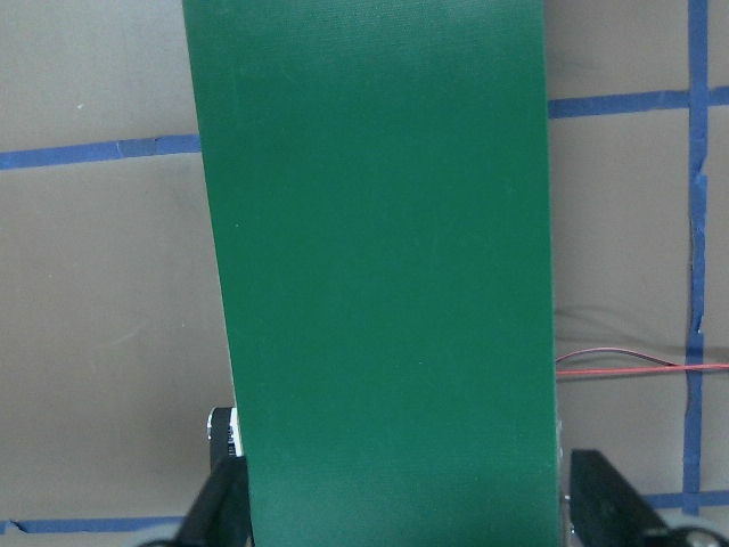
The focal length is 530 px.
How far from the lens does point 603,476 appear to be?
0.127m

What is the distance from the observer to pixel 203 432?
334 mm

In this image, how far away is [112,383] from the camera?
33.3cm

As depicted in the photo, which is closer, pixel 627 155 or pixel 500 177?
pixel 500 177

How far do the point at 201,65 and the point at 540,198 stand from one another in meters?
0.155

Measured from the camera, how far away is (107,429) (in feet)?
1.109

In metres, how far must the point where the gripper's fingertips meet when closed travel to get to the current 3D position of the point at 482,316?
0.095

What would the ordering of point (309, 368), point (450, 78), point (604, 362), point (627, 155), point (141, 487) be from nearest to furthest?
point (450, 78) → point (309, 368) → point (627, 155) → point (604, 362) → point (141, 487)

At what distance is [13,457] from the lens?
34.6 centimetres

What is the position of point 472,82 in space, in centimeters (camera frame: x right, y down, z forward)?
(4.4, -8.0, 22.1)

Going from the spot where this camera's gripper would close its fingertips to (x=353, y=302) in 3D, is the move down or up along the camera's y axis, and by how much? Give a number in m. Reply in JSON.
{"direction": "up", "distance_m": 0.045}

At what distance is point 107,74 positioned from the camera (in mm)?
301

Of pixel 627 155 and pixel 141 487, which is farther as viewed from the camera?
pixel 141 487

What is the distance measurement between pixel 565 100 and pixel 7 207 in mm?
330

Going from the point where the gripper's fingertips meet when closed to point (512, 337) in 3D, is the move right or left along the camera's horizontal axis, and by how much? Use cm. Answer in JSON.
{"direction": "right", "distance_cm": 5.3}

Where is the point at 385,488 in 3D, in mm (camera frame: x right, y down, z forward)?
(9, 103, 255)

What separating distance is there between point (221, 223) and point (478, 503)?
178 millimetres

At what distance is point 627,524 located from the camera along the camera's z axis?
0.113 m

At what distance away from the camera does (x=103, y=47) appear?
0.298m

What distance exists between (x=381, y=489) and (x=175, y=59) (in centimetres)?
25.5

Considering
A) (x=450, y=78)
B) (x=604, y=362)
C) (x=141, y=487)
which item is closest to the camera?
(x=450, y=78)

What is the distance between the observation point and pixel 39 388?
13.23 inches

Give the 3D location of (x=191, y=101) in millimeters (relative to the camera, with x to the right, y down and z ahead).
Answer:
(-99, -97, 301)

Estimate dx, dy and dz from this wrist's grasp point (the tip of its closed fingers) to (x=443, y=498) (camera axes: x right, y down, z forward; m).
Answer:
(0.025, 0.050, 0.094)

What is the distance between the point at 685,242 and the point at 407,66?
0.626ft

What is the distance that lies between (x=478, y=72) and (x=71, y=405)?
0.311m
